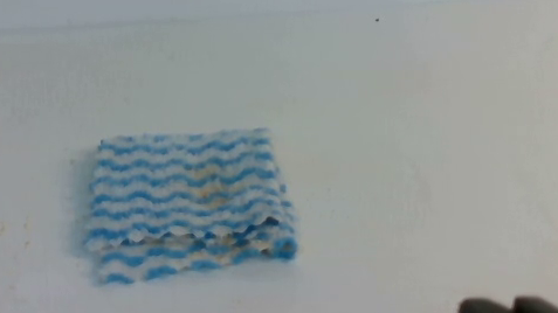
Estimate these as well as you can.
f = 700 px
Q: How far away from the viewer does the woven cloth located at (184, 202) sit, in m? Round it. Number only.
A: 0.40
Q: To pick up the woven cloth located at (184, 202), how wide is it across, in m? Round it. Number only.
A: 0.11
